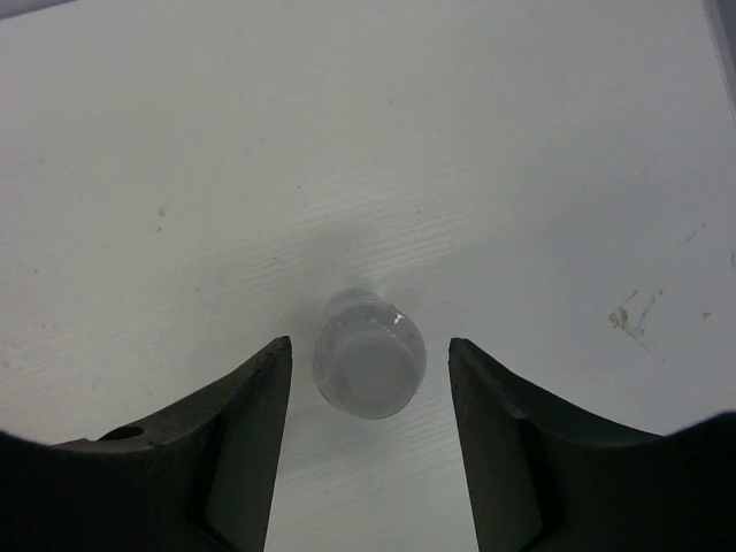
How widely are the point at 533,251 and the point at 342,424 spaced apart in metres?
0.14

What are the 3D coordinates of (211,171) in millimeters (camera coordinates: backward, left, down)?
(-238, 86, -56)

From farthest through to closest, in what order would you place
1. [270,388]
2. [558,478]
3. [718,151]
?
[718,151], [270,388], [558,478]

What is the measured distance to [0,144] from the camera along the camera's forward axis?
0.750 ft

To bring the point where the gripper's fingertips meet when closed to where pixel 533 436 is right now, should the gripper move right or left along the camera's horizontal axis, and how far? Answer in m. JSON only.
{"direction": "right", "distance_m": 0.028}

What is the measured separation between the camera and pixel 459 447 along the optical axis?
0.26 m

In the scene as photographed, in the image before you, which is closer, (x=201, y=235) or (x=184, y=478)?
(x=184, y=478)

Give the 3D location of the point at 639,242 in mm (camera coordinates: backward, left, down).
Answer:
(-260, -154, -21)

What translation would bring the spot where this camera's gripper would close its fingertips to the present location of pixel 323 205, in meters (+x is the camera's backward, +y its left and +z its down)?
(-0.095, 0.025, -0.063)

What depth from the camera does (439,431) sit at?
25.3cm

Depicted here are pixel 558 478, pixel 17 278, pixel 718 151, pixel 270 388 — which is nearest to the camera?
pixel 558 478

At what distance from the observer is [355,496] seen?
25.1cm

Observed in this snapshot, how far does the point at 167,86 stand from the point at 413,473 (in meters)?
0.25

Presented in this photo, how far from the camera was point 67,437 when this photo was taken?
0.774ft

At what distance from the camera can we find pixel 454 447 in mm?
254

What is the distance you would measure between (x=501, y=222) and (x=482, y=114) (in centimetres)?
6.1

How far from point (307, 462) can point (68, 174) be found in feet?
0.65

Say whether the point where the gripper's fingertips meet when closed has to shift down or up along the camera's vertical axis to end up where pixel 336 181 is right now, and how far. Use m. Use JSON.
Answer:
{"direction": "up", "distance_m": 0.076}

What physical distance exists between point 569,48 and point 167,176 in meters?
0.23

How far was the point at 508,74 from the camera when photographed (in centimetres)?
25.0

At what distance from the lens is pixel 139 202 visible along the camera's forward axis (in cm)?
23.5

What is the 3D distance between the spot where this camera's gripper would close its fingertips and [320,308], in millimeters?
100

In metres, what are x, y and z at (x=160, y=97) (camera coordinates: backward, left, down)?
(-0.234, 0.111, -0.095)

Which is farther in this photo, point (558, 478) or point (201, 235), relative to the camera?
point (201, 235)

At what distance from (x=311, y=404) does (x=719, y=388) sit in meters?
0.24

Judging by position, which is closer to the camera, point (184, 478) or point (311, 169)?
point (184, 478)

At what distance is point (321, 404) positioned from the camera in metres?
0.25
